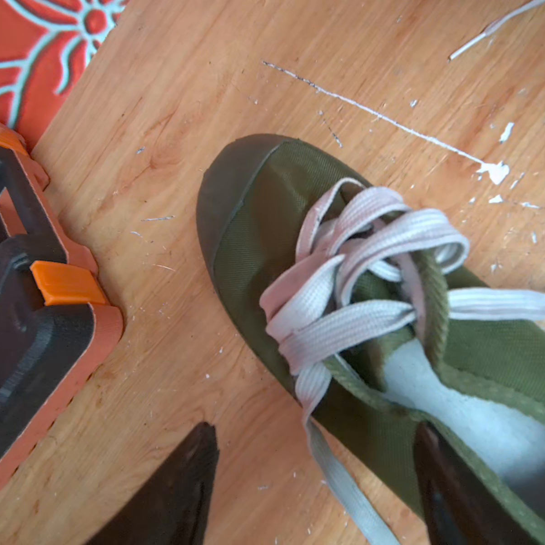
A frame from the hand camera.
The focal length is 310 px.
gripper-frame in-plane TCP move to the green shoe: right 0.5 in, up 1.4 in
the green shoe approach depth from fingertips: 0.6 in
